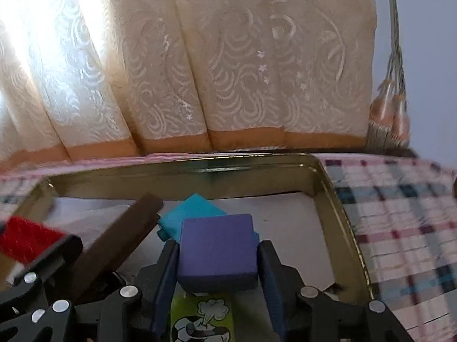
Can you estimate how wide the purple block actually is (cm)? Roughly is fine. Answer in a sentence.

That'd be about 4cm.

If I'm looking through this camera, how far away is the purple block (cm)? Roughly is fine. Tell me briefly.

11cm from the camera.

